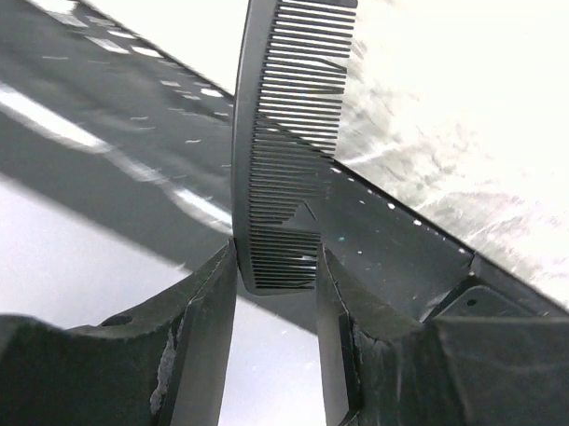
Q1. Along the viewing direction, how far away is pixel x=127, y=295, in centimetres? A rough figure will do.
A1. approximately 26 cm

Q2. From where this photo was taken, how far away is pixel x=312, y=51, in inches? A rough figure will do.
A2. approximately 4 in

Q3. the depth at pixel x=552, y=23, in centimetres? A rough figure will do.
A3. approximately 17 cm

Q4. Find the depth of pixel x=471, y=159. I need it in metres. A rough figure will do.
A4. approximately 0.20 m

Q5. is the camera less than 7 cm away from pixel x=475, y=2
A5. nope

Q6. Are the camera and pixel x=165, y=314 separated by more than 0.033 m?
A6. yep

